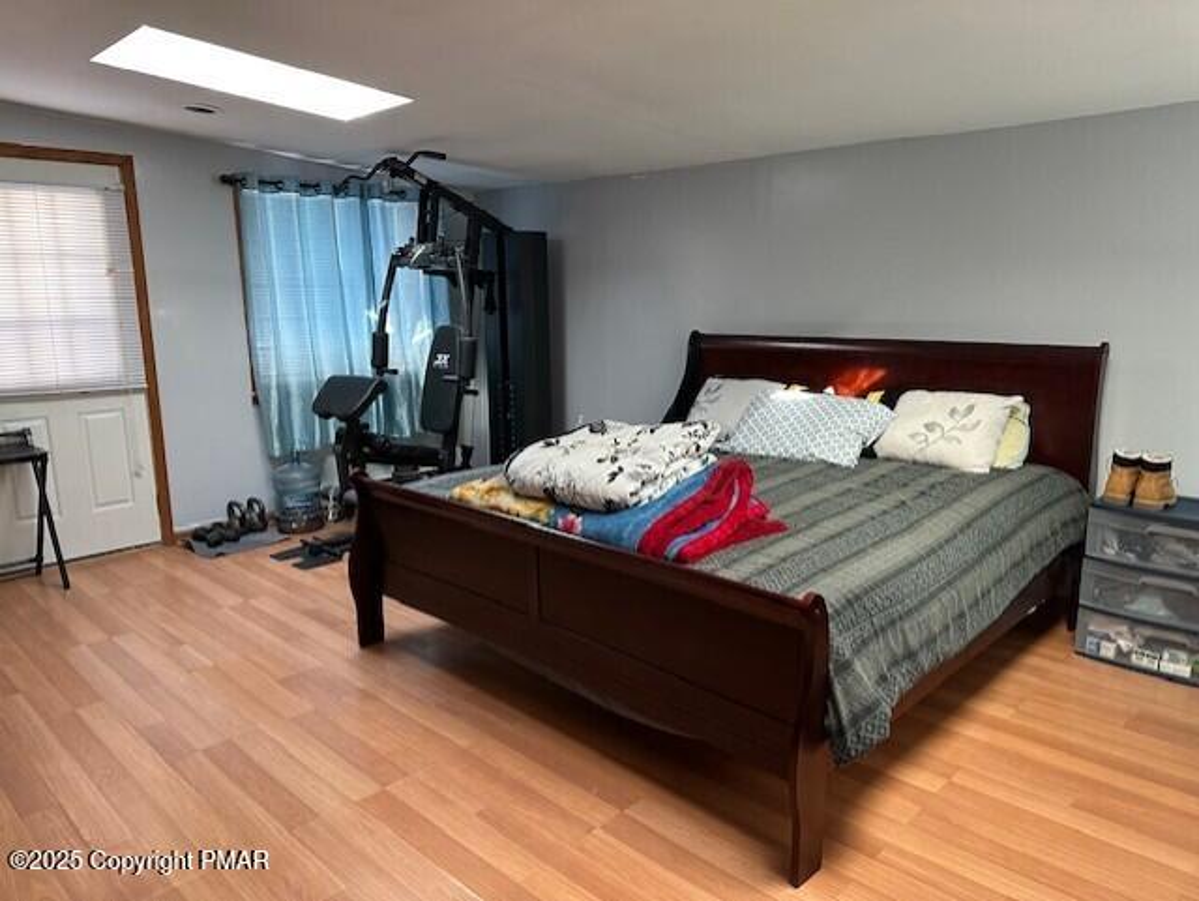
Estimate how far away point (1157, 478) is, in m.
2.881
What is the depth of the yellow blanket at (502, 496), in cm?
266.8
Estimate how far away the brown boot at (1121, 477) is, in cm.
294.4
